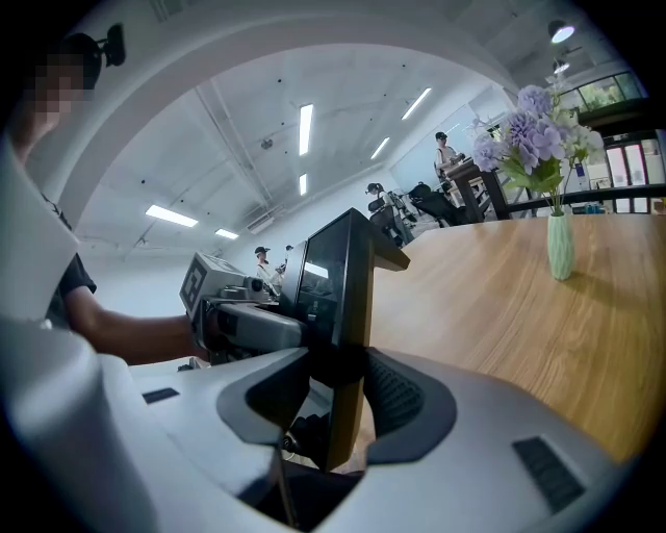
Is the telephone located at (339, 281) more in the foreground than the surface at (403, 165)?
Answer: Yes
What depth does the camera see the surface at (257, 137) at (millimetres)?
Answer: 2180 millimetres
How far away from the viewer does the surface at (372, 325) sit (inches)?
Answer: 17.6 inches
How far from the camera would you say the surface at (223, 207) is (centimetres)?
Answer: 334.1 centimetres
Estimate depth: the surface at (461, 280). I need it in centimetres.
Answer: 35.7 centimetres
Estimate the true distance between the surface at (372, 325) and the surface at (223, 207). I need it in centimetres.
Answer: 448.7 centimetres
